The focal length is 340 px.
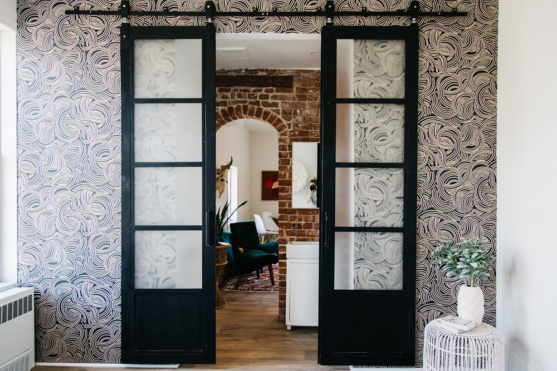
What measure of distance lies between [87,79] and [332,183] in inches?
78.9

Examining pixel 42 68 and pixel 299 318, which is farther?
pixel 299 318

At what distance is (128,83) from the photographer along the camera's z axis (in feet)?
8.36

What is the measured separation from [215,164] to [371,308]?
1.57 meters

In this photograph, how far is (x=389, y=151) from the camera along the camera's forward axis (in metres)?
2.56

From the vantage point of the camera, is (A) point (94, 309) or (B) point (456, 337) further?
(A) point (94, 309)

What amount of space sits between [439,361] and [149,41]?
2.97 meters

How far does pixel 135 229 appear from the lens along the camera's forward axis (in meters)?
2.55

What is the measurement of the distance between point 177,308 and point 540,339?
2387 mm

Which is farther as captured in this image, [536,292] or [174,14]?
[174,14]

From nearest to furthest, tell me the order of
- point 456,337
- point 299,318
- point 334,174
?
point 456,337 < point 334,174 < point 299,318

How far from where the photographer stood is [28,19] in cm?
259

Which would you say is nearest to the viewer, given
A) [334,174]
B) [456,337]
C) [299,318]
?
[456,337]

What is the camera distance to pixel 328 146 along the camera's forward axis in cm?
254

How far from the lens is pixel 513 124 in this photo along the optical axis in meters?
2.32

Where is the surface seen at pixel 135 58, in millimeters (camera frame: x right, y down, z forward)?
(-1070, -955, 2561)

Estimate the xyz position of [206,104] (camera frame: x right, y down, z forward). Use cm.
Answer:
(-53, -60, 254)

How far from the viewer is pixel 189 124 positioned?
2.56 m

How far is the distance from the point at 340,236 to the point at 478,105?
55.4 inches

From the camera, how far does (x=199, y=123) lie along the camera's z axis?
2553 mm

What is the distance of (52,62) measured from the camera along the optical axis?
2.59 metres

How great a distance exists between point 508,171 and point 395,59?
44.4 inches

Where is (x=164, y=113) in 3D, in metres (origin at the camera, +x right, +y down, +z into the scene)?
(-0.85, -0.54, 2.57)
